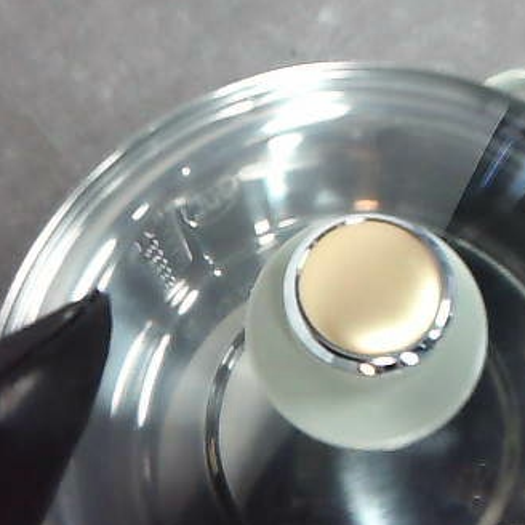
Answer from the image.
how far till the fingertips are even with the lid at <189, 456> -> 12.6 cm
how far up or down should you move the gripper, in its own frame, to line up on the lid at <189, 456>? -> 14.9 cm down
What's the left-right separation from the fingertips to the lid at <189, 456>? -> 6.9 cm left
